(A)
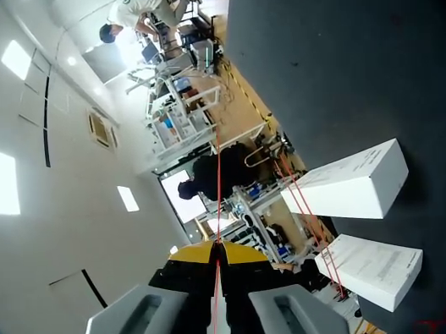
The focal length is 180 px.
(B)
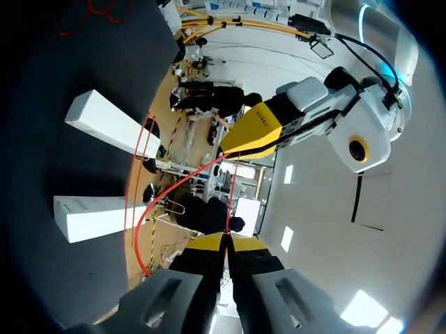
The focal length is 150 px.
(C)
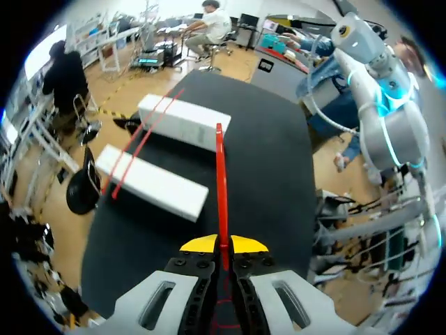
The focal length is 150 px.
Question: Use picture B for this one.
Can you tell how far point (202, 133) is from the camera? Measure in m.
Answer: approx. 3.35 meters

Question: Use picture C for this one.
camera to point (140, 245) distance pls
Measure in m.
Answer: approx. 0.29 meters

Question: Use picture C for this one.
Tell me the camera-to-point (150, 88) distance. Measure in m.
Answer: approx. 1.64 meters

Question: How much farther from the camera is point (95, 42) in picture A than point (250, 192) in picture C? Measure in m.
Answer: 2.53 meters

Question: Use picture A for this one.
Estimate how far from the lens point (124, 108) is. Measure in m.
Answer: approx. 4.73 meters

